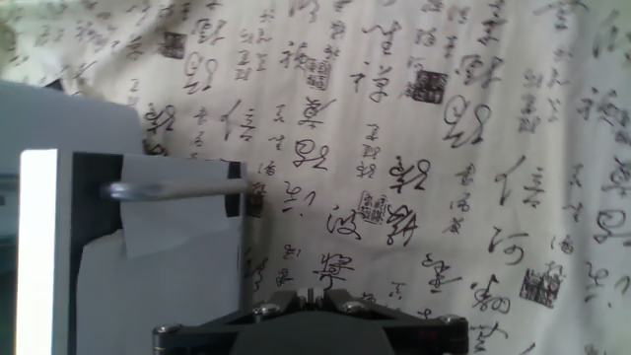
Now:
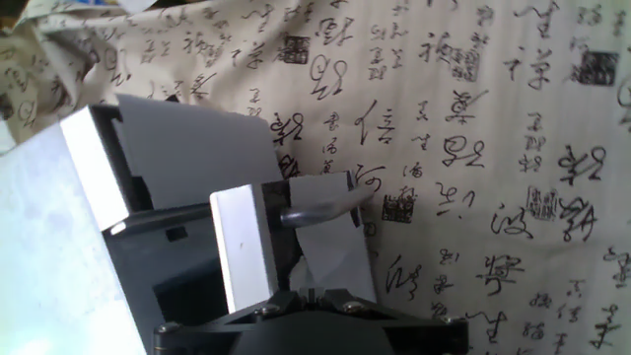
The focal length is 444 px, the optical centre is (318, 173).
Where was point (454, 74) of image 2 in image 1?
[308, 82]
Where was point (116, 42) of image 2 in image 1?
[14, 25]
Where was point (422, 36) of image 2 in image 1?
[283, 44]
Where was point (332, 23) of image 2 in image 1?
[207, 23]
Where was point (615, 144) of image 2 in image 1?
[439, 158]
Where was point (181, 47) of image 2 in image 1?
[74, 35]
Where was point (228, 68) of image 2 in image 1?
[107, 57]
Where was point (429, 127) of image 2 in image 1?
[284, 129]
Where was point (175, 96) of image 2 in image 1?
[59, 79]
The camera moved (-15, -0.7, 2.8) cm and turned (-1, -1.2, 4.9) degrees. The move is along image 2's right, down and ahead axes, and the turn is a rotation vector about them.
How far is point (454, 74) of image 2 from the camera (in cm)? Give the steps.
In image 1: (308, 82)
Lens distortion: small
Corrected for the turn = (308, 82) rotated by (1, 1.2, -4.9) degrees = (309, 75)
Parallax in x = 309 - 454 = -145 px
Pixels from centre = 309 - 318 = -9 px
Depth = (focal length * move right - pixels from centre * move ahead) / parallax = (444 * (-15) - (-9) * 2.8) / (-145) = (-6660 - (-25.2)) / (-145) = -6634.8 / (-145) = 45.8 cm
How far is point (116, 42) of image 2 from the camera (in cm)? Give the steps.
In image 1: (14, 25)
Lens distortion: small
Corrected for the turn = (14, 25) rotated by (1, 1.2, -4.9) degrees = (14, 44)
Parallax in x = 14 - 116 = -102 px
Pixels from centre = 14 - 318 = -304 px
Depth = (focal length * move right - pixels from centre * move ahead) / parallax = (444 * (-15) - (-304) * 2.8) / (-102) = (-6660 - (-851.2)) / (-102) = -5808.8 / (-102) = 56.9 cm
